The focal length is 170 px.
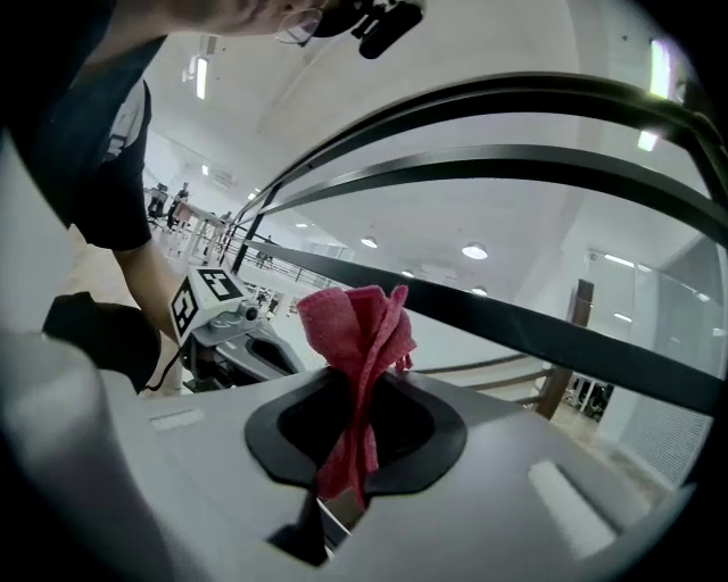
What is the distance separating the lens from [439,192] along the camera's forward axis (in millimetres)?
3163

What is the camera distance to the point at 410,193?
359.6 cm

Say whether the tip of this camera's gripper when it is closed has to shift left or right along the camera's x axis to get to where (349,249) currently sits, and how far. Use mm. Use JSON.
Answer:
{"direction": "left", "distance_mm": 496}

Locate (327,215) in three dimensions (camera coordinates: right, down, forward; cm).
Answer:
(-113.7, -229.0, 529.0)

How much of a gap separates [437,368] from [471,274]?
16.963 ft

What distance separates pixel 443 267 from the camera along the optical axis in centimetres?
565.6

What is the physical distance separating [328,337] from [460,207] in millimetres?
4202

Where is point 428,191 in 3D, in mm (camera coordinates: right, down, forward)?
(1427, -2028, 3282)

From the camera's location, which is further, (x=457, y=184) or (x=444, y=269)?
(x=444, y=269)

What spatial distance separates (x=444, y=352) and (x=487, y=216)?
3424 mm

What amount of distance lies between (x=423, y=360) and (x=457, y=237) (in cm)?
401.3

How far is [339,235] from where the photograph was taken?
6.25 metres

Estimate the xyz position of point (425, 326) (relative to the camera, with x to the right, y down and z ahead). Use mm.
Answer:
(542, 350, 1377)

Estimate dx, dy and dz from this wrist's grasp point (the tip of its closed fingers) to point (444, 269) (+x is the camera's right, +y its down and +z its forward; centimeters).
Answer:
(288.4, -60.0, 553.2)

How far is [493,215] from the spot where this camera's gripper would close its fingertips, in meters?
4.25

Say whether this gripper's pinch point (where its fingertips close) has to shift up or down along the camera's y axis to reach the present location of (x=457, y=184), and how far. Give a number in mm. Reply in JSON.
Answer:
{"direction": "up", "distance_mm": 1998}

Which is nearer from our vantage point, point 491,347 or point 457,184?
point 491,347

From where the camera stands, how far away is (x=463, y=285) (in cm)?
526.5

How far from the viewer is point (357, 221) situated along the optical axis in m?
5.31

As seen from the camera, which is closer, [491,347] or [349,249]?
[491,347]

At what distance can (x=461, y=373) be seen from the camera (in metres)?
1.06

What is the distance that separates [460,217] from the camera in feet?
11.55

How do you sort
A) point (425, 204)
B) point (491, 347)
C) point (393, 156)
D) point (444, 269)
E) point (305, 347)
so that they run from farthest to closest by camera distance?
1. point (444, 269)
2. point (425, 204)
3. point (393, 156)
4. point (305, 347)
5. point (491, 347)

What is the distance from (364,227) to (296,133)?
11.127 ft

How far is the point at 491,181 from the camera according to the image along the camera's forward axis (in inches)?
89.80

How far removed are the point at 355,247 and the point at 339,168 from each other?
320.1 cm

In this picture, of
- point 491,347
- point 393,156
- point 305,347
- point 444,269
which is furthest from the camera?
point 444,269
